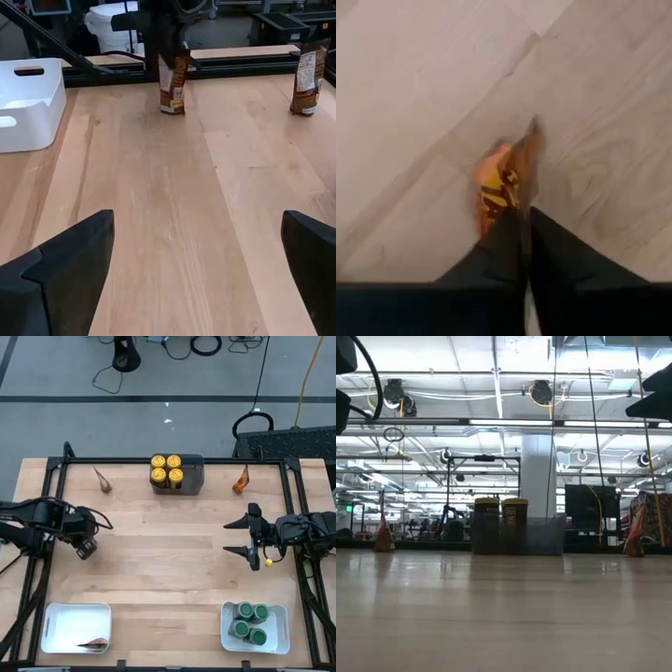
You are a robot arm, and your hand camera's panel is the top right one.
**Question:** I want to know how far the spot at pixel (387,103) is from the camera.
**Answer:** 0.17 metres

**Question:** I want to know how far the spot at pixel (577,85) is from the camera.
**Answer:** 0.18 metres

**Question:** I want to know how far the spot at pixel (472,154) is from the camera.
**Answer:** 0.18 metres

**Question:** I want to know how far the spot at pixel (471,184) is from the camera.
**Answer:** 0.19 metres

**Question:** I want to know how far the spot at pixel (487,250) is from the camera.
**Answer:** 0.07 metres

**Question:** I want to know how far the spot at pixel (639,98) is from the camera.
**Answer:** 0.19 metres

